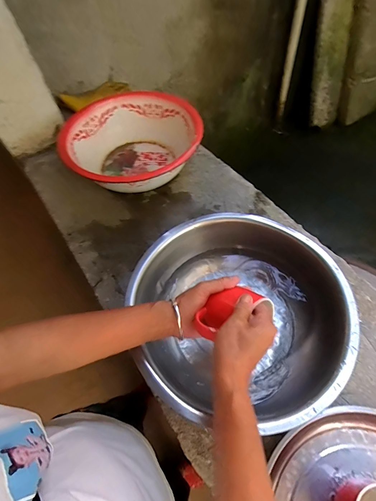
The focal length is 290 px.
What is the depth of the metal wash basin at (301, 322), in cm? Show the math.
Opposite edges: (124, 304), (355, 304)
True size ≈ 41.6 cm
Size in the image = 355 - 124 = 231 px
Distance from the camera = focal length · true size / size in the image = 290 · 41.6 / 231 = 52.2 cm
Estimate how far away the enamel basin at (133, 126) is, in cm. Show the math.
Opposite edges: (56, 142), (201, 142)
True size ≈ 38.6 cm
Size in the image = 201 - 56 = 145 px
Distance from the camera = focal length · true size / size in the image = 290 · 38.6 / 145 = 77.2 cm
